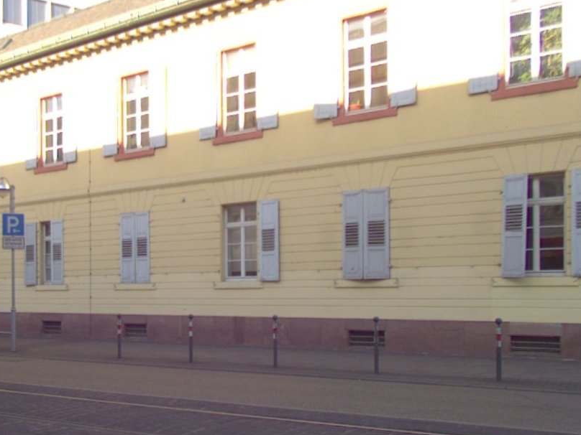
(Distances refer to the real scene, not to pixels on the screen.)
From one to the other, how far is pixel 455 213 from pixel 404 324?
102 inches

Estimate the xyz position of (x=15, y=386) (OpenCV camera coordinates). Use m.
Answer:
(-4.22, 2.53, 10.41)

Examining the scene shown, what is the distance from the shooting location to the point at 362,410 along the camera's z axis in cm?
906

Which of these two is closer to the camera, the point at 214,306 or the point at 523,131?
the point at 523,131

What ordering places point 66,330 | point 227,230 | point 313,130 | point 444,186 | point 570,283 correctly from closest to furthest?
point 570,283 → point 444,186 → point 313,130 → point 227,230 → point 66,330

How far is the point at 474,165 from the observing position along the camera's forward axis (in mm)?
16317

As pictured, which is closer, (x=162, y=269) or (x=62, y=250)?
(x=162, y=269)

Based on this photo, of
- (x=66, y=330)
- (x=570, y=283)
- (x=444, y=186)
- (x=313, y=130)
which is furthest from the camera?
(x=66, y=330)

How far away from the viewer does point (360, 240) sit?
676 inches

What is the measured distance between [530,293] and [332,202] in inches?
184

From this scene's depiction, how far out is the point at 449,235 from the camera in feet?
53.9

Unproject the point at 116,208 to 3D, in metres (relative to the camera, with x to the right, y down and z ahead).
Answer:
(-5.15, -0.31, 20.94)

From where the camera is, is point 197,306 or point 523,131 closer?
point 523,131

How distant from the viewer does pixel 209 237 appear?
63.2 ft

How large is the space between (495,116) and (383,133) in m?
2.34

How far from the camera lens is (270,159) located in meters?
18.6

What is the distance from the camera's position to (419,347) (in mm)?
16488

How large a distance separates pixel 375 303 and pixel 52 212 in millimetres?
10967

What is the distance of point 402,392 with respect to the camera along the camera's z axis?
1117cm

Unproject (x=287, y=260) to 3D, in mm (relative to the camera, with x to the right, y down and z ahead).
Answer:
(-79, 1043, 18166)

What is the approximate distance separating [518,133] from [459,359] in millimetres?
4587

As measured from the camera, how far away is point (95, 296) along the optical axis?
21.1 m

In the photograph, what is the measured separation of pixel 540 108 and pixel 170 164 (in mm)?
9212
